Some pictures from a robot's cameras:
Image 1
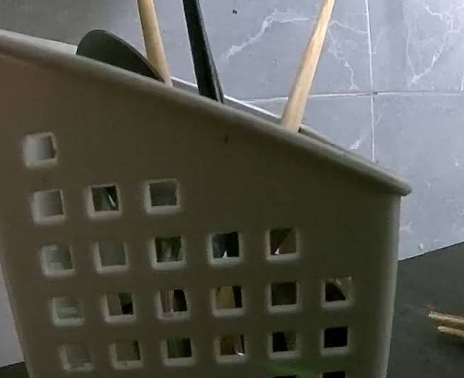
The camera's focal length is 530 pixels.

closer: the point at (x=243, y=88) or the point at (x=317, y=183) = The point at (x=317, y=183)
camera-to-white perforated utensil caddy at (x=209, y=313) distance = 3.4 inches
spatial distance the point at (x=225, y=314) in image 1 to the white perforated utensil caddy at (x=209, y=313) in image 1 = 0.1 inches
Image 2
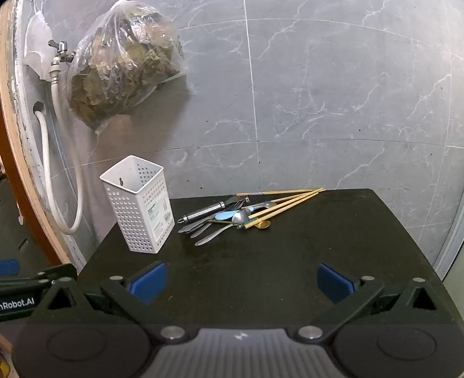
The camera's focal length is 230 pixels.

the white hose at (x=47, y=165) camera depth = 17.7 inches
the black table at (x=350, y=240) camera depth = 16.3 inches
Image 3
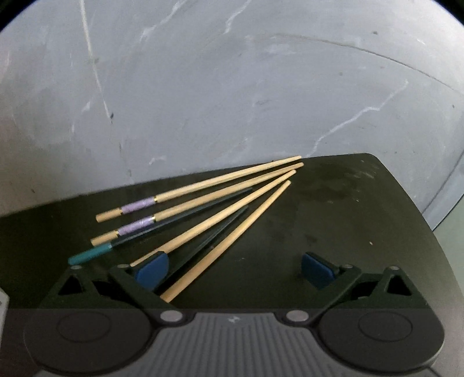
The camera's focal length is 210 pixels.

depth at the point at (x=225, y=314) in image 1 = 3.5 inches
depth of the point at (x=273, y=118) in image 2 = 21.0 inches
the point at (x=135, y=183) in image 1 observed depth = 3.2 inches
